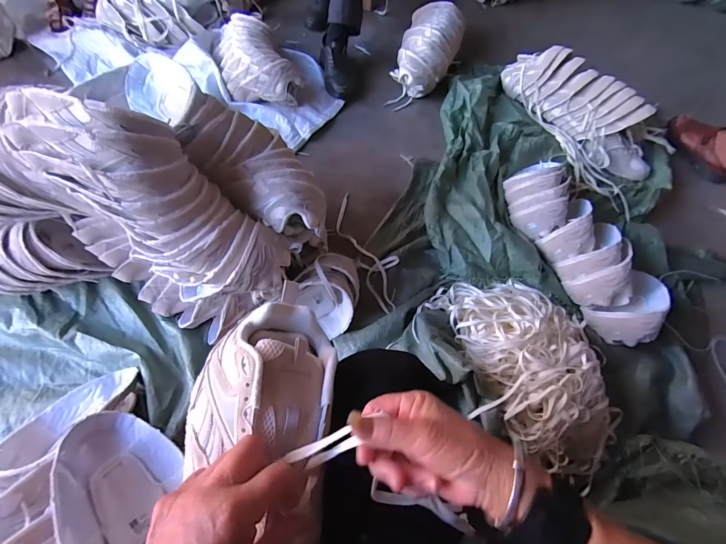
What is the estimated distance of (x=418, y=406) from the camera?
0.284 meters

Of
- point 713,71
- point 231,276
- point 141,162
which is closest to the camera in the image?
point 141,162

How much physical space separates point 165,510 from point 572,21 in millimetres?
2445

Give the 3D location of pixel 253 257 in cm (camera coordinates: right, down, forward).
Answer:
(-19.0, -2.6, 61.7)

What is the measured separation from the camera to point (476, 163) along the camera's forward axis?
102.0 cm

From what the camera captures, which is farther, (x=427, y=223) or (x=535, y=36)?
(x=535, y=36)

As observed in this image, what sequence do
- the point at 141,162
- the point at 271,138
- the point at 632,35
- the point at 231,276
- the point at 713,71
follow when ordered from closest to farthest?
the point at 141,162, the point at 231,276, the point at 271,138, the point at 713,71, the point at 632,35

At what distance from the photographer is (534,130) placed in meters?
1.149

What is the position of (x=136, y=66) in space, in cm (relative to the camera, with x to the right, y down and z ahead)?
(-46.5, -42.3, 72.6)

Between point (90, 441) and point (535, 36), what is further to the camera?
point (535, 36)

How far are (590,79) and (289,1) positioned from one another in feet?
4.177

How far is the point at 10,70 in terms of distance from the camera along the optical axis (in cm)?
128.1

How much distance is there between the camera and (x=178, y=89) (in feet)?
2.323

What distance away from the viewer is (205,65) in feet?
3.850

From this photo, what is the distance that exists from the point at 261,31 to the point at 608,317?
4.396 feet

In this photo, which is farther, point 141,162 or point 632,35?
point 632,35

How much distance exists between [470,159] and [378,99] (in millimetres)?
414

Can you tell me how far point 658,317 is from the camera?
72.2 centimetres

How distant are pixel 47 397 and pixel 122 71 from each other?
681 mm

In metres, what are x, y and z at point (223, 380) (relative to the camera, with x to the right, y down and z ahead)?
(-0.124, 0.096, 0.314)

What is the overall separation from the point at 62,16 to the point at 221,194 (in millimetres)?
1414

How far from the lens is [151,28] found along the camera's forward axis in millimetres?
1268

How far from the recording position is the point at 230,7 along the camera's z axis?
1.371 meters
